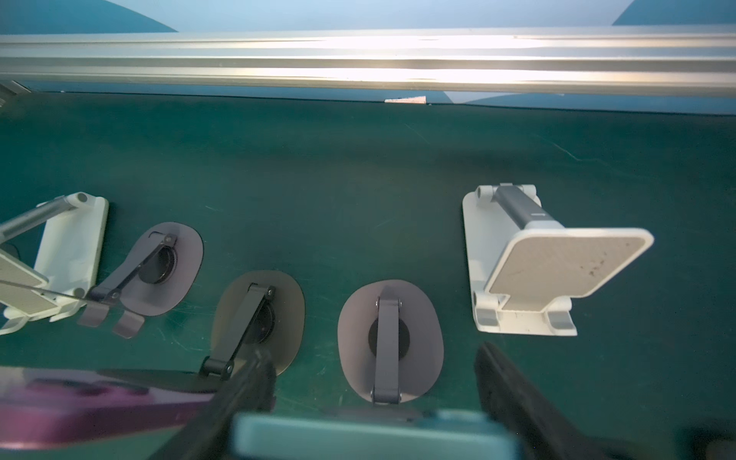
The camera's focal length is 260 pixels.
* **the empty grey oval stand at (159, 270) farther than the grey oval-based phone stand at (390, 338) by:** 0.062 meters
* **the empty white stand at (525, 270) distance from viewpoint:** 0.151 meters
* **nearer item, the surface at (253, 132) vs the surface at (368, 390):** the surface at (368, 390)
* **the surface at (124, 330) distance to camera:** 0.209 meters
* **distance from camera to the surface at (306, 278):** 0.233 meters
* **the surface at (365, 400) depth value:** 0.195 meters
